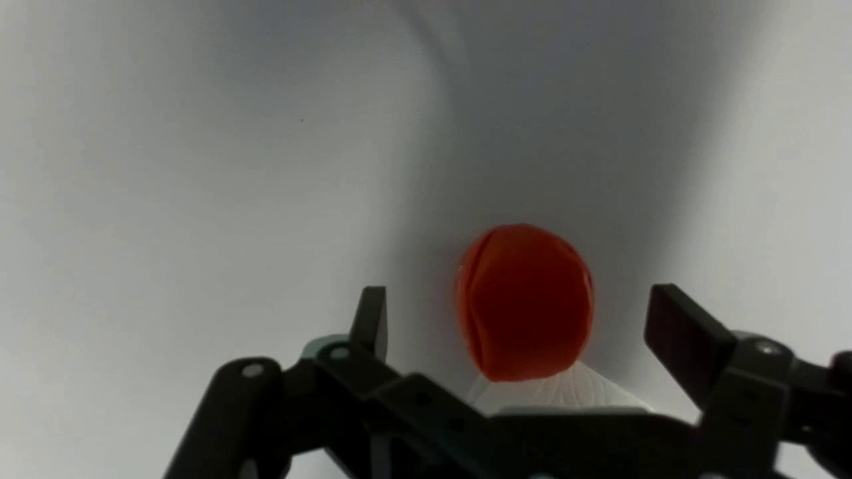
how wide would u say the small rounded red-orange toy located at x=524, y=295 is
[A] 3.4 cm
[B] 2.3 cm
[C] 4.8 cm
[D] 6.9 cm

[C] 4.8 cm

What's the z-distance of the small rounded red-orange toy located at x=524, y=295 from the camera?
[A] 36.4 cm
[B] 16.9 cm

[B] 16.9 cm

